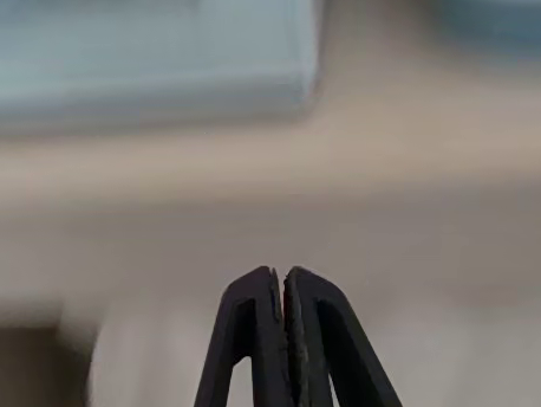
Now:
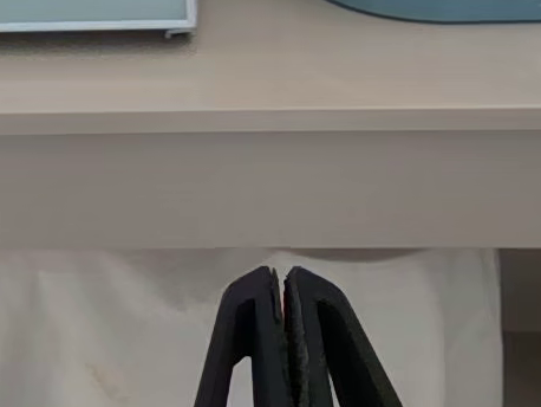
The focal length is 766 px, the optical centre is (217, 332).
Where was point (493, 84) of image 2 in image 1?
out of view
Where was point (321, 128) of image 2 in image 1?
[445, 184]
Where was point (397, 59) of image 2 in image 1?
[524, 106]
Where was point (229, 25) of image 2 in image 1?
[349, 78]
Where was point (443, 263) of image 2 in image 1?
out of view
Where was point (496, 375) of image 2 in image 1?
out of view
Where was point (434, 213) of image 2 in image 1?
out of view
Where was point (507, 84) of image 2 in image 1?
out of view
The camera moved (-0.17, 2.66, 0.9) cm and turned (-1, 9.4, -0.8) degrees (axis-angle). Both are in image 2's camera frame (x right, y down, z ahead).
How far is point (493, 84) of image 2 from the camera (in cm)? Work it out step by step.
In image 1: out of view, so can't triangulate
Depth by eye ≈ 45.7 cm
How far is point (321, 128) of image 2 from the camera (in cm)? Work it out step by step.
In image 1: (445, 184)
Lens distortion: small
Corrected for the turn = (445, 184) rotated by (1, -9.4, 0.8) degrees = (316, 178)
Shift in y = 178 - 128 = 50 px
Pixels from centre = 178 - 332 = -154 px
Depth = (focal length × move down - pixels from centre × move ahead) / shift = (766 × 2.66 - (-154) × 0.9) / 50 = (2037.56 - (-138.6)) / 50 = 2176.16 / 50 = 43.5 cm
